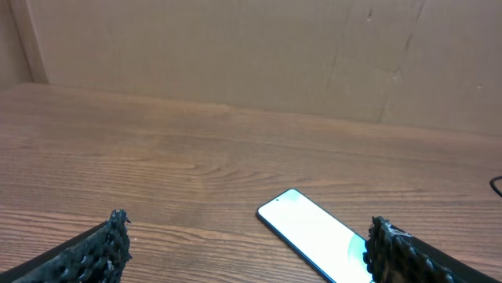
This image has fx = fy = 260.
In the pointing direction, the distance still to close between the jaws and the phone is 138 mm.
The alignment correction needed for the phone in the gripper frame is 86 mm right and 160 mm down.
